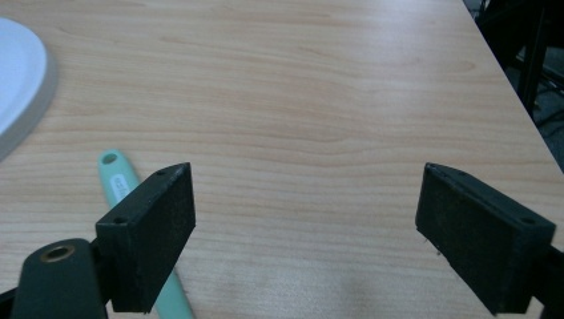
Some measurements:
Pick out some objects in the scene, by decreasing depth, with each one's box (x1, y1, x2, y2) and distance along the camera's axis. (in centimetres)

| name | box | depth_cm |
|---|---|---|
| white round plate | [0, 17, 57, 161] | 19.4 |
| mint green handle | [98, 149, 193, 319] | 15.1 |

